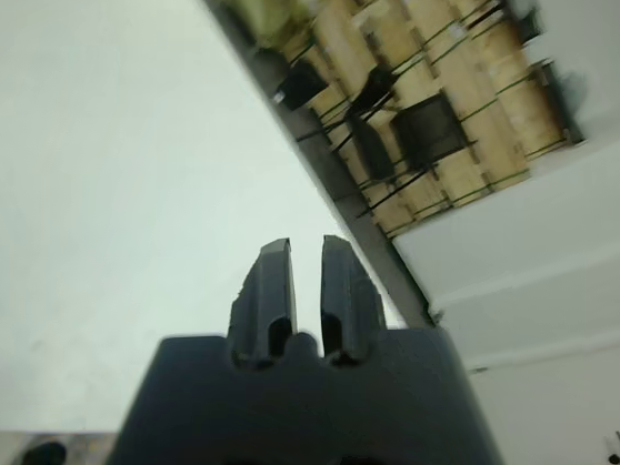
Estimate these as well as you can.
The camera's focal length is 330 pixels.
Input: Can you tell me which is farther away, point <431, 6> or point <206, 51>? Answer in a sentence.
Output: Point <431, 6> is the farther one.
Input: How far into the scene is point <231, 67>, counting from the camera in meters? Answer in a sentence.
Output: Its depth is about 0.48 metres.
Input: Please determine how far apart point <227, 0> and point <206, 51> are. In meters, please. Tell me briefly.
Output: 1.99 metres or so.
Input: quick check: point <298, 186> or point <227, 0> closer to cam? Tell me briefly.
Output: point <298, 186>
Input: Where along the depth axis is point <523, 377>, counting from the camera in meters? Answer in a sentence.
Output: The depth is 2.15 metres.
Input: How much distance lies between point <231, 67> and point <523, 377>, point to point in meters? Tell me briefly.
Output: Looks like 2.59 metres.
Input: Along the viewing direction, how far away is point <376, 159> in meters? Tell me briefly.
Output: Around 1.92 metres.
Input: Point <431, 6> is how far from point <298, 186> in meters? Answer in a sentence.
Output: The distance is about 2.42 metres.
